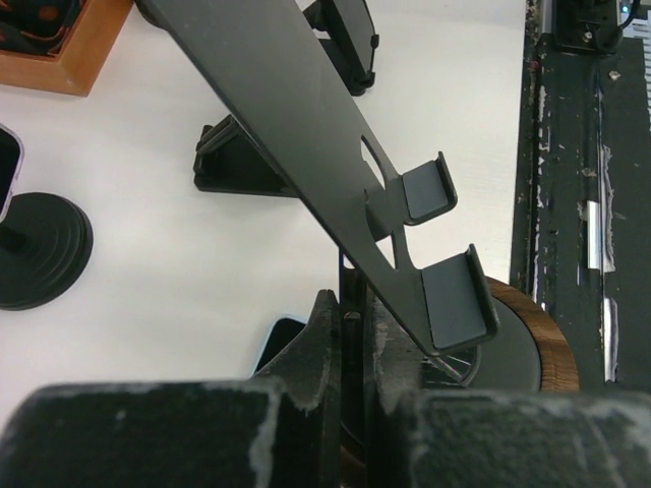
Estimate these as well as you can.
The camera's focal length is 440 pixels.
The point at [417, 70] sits 474 mm from the camera.
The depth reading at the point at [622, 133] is 423 mm.
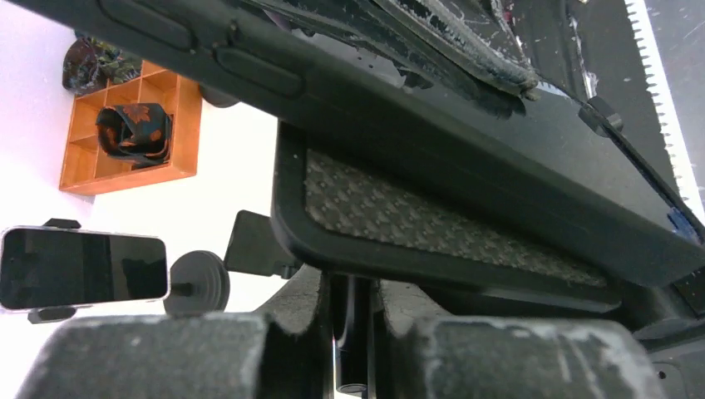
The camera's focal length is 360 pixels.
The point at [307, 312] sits 76 mm from the camera.
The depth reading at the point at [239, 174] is 534 mm.
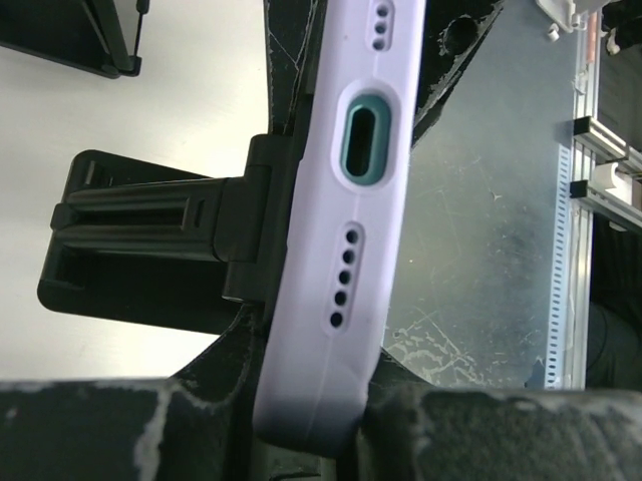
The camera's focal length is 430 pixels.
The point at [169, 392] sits 37 mm from the camera.
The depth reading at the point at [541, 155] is 687 mm.
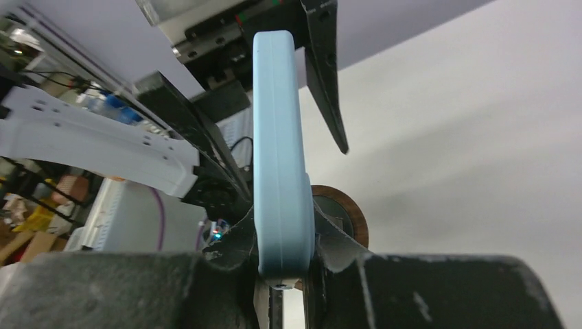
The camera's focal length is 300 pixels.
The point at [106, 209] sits 767 mm from the camera.
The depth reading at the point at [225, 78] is 225 mm.
